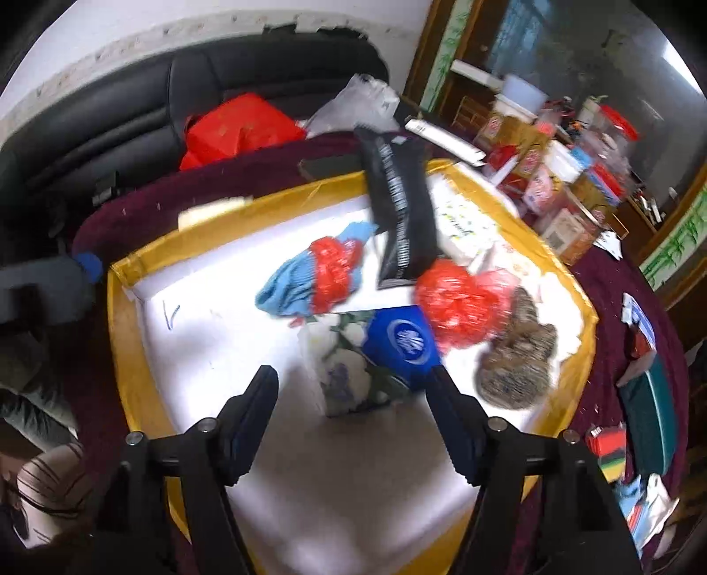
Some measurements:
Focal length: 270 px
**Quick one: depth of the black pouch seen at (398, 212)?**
177 mm

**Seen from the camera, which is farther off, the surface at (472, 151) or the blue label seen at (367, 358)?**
The surface at (472, 151)

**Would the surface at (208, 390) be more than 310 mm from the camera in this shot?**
No

